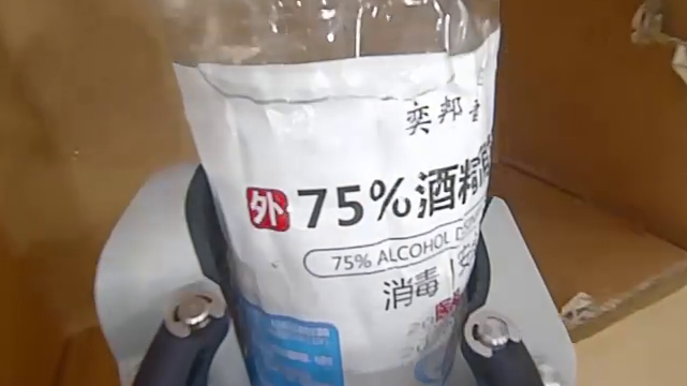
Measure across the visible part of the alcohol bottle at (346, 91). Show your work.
Real span ≈ 5.4 cm
Edge pixels: (180, 91), (494, 91)
Apparent span = 494 - 180 = 314 px
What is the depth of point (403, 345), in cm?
10.1
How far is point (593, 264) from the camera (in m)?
0.23
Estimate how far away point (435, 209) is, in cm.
9.1
